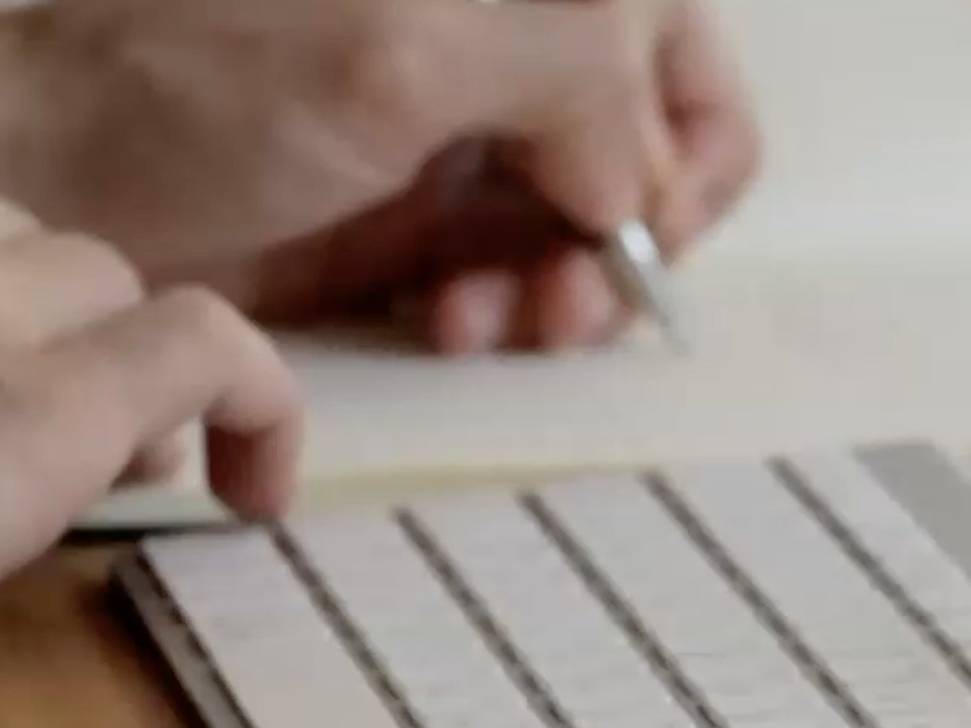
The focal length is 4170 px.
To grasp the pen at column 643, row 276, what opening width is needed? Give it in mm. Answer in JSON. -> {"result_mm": 8}
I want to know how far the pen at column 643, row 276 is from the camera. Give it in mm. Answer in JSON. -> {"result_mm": 720}
